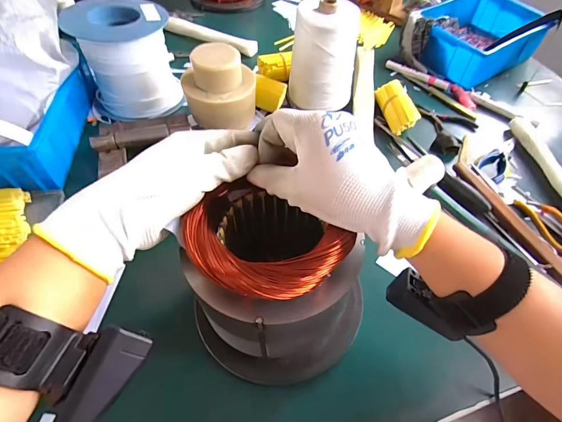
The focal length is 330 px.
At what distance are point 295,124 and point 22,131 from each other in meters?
0.387

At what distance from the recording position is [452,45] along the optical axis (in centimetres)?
66.6

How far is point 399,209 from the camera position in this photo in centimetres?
21.7

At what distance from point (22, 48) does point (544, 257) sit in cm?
73.9

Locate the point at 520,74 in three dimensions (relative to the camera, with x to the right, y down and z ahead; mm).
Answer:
(553, -314, 725)

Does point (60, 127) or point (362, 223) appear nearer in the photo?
point (362, 223)

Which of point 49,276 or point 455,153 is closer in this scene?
point 49,276

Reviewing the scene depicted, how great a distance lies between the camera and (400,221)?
0.212 metres

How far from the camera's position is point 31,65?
0.465m

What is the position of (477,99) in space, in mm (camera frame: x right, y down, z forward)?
(405, -229, 652)

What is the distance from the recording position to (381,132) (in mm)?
594

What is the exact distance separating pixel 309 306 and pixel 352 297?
14.9 cm

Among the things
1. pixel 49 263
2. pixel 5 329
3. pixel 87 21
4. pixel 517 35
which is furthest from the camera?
pixel 517 35

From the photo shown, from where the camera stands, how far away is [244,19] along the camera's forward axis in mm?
928

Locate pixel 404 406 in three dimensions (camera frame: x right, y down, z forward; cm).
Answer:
(13.2, 20.8, 33.5)

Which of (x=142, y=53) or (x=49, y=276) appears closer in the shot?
(x=49, y=276)

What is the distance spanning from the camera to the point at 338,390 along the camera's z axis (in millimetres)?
349

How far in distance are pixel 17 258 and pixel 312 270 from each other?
0.179 metres

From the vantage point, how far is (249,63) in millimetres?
757

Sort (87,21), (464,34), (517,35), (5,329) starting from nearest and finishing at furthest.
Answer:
(5,329) → (87,21) → (517,35) → (464,34)

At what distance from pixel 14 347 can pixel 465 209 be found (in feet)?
1.630

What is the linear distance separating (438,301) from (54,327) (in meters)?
0.251

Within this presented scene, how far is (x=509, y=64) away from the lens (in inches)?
28.49
